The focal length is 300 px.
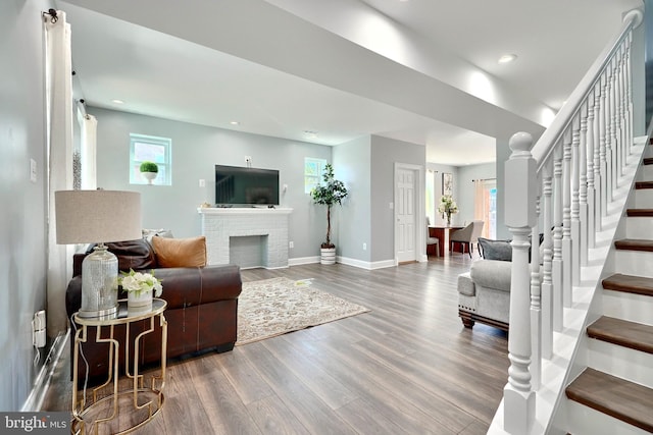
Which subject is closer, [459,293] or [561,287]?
[561,287]

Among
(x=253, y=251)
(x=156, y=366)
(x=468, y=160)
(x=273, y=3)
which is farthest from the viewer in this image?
(x=468, y=160)

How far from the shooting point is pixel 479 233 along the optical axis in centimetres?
760

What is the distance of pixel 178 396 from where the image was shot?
1.71 metres

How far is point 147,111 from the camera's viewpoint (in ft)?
14.5

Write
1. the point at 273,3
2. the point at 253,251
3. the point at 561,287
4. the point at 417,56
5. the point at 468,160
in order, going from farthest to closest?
1. the point at 468,160
2. the point at 253,251
3. the point at 417,56
4. the point at 273,3
5. the point at 561,287

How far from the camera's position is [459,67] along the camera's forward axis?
286 cm

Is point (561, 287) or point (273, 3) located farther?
point (273, 3)

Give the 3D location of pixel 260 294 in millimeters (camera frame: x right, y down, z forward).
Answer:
(-837, 986, 3805)

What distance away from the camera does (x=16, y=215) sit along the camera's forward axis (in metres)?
1.35

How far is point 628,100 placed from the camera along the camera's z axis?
2.02 m

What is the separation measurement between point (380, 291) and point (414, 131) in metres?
3.08

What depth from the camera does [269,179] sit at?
5.72 metres

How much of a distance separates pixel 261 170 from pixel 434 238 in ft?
14.6

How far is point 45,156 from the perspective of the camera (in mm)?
1834

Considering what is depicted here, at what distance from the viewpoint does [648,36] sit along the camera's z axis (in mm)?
2287

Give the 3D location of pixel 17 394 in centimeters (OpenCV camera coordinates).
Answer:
(-138, 80, 134)

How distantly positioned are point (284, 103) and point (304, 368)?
328cm

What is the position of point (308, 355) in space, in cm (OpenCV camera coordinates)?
(-13, 102, 222)

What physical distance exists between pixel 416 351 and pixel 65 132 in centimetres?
284

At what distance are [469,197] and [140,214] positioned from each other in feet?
31.4

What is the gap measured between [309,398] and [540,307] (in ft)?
4.17
